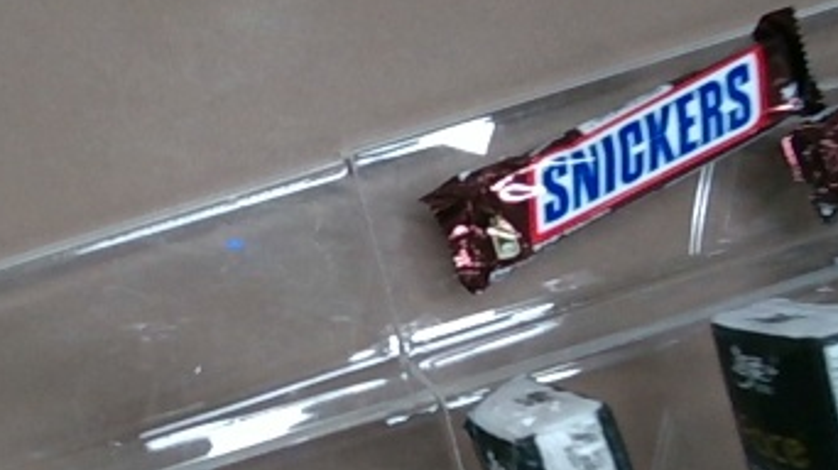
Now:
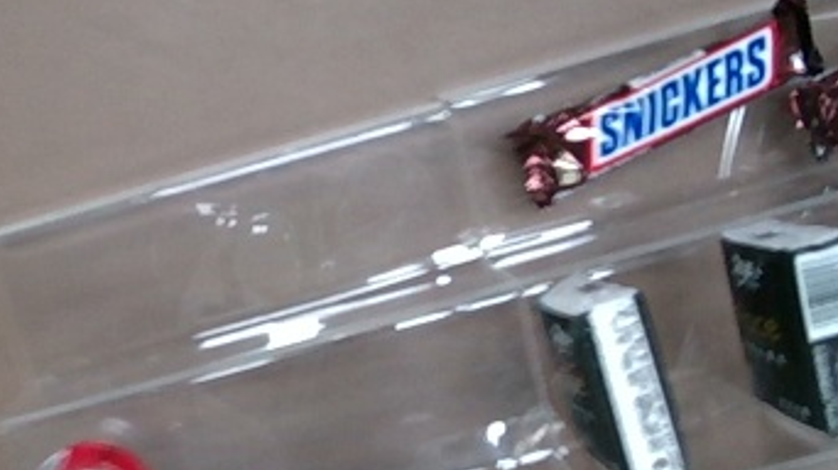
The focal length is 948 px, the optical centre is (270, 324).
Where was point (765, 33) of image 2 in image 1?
[747, 60]
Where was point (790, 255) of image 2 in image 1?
[818, 346]
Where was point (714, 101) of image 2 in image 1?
[688, 148]
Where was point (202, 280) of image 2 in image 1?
[41, 394]
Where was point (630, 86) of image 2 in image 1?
[580, 132]
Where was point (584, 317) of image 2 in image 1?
[527, 442]
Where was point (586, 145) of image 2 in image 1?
[527, 208]
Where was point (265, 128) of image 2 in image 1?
[119, 197]
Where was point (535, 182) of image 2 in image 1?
[464, 258]
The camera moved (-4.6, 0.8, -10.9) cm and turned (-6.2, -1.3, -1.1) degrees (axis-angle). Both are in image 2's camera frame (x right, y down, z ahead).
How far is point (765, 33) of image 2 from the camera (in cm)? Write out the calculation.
Same point in image 1: (747, 60)
Lens distortion: small
Corrected for the turn = (747, 60) rotated by (6.2, 1.3, 1.1) degrees = (799, -48)
Shift in y = -48 - 33 = -81 px
Pixels from centre = -48 - 324 = -372 px
Depth = (focal length × move down - pixels from centre × move ahead) / shift = (948 × 0.8 - (-372) × (-10.9)) / (-81) = (758.4 - 4054.8) / (-81) = -3296.4 / (-81) = 40.7 cm
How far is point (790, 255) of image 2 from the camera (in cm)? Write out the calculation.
Same point in image 1: (818, 346)
Lens distortion: small
Corrected for the turn = (818, 346) rotated by (6.2, 1.3, 1.1) degrees = (849, 254)
Shift in x = 849 - 790 = 59 px
Pixels from centre = 849 - 270 = 579 px
Depth = (focal length × move right - pixels from centre × move ahead) / shift = (948 × (-4.6) - 579 × (-10.9)) / 59 = (-4360.8 - (-6311.1)) / 59 = 1950.3 / 59 = 33.1 cm
